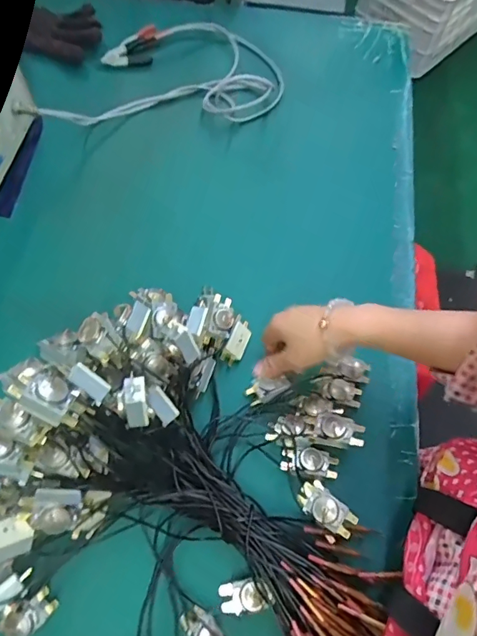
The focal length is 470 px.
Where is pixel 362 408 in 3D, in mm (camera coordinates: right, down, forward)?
(141, 104, 537)

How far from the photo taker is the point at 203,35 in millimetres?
729

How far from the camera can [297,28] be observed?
0.757 metres

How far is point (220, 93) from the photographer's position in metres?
0.713

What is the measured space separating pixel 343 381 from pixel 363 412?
0.044 m

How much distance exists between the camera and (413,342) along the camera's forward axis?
402 millimetres

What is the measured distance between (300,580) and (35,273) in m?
0.509

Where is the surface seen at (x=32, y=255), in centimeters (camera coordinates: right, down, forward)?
(-28.6, -8.7, 65.6)

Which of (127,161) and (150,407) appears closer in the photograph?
(150,407)

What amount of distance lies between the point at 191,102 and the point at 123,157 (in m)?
0.127

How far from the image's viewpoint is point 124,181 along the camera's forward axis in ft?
2.280

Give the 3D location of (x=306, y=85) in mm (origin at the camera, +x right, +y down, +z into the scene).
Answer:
(106, -361, 731)

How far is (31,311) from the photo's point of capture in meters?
0.652

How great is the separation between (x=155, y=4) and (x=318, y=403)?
71.5 centimetres

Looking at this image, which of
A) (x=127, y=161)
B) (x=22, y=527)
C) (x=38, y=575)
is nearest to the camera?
(x=22, y=527)

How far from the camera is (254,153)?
711mm

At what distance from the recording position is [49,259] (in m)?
0.668

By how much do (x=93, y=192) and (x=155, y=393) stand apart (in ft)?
1.209

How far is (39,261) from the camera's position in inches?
26.03

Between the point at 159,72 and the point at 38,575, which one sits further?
the point at 159,72

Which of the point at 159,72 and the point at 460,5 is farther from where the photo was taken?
the point at 460,5

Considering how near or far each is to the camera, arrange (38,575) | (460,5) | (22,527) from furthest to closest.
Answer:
(460,5)
(38,575)
(22,527)

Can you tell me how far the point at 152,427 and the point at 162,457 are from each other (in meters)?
0.047
